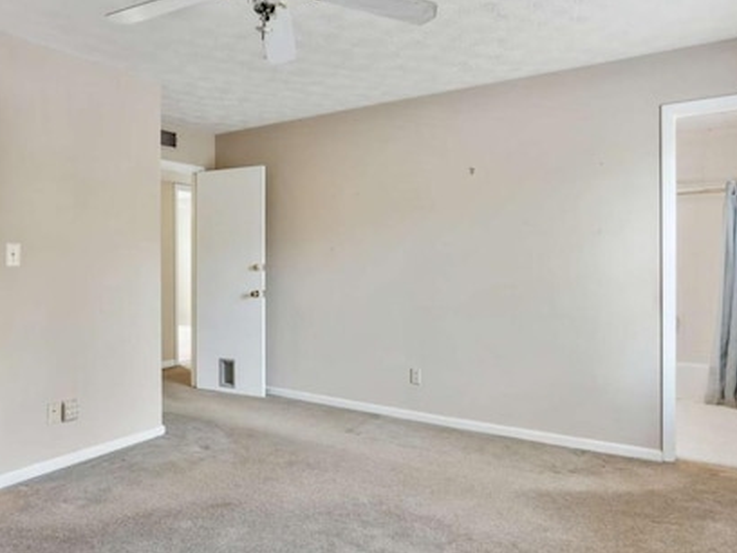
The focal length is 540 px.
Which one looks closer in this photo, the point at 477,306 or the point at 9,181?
the point at 9,181

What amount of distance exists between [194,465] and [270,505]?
0.70m

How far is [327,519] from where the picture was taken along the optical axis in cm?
246

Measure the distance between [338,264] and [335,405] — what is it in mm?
1129

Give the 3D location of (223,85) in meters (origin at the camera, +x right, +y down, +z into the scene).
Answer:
(-0.98, -1.28, 3.54)

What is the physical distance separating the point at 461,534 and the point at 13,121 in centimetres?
299

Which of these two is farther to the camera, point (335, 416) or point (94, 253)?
point (335, 416)

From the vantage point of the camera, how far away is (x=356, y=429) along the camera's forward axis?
378 cm

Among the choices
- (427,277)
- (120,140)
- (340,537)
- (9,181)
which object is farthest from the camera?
(427,277)

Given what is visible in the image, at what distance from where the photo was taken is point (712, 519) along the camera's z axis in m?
2.53

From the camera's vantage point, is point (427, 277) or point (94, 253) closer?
point (94, 253)

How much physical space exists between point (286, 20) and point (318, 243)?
8.48 ft

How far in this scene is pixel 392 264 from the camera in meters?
4.09

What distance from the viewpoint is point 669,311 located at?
3200 mm

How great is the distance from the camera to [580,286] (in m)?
3.43

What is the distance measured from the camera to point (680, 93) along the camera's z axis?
3.11 metres

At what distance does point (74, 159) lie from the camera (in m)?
3.03

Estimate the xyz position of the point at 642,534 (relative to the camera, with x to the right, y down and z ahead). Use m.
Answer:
(1.16, 1.10, 2.39)

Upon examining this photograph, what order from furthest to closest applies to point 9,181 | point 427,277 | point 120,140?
1. point 427,277
2. point 120,140
3. point 9,181

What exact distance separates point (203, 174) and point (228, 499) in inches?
119

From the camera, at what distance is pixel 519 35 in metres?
2.82

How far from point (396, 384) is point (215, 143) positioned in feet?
9.04

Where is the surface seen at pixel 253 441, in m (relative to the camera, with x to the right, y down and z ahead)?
(-0.74, 1.06, 3.47)
